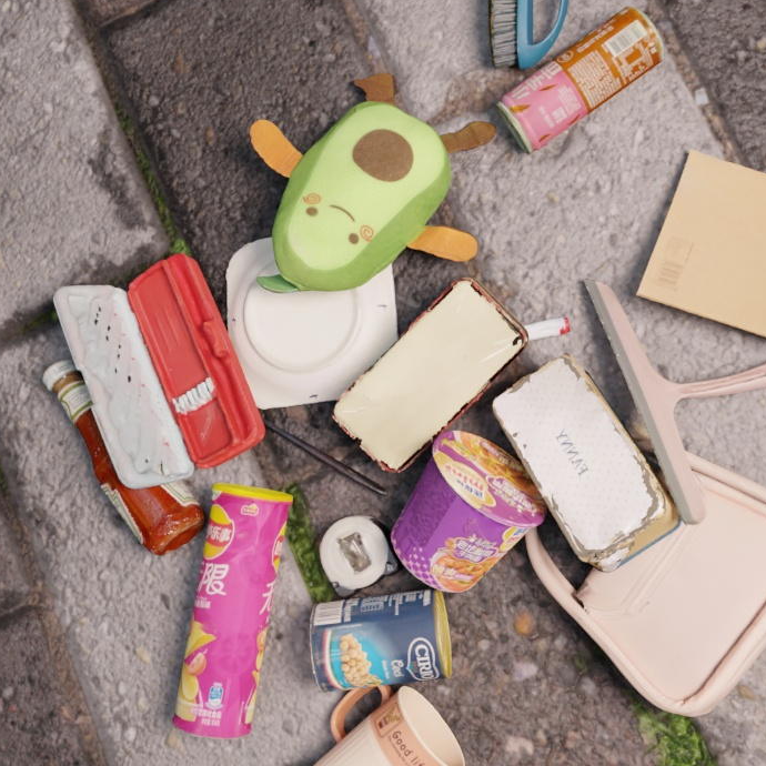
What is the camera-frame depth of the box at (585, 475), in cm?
83.1
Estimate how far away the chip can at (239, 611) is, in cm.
89.6
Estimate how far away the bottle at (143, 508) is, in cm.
94.0
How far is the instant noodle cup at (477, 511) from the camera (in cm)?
84.8
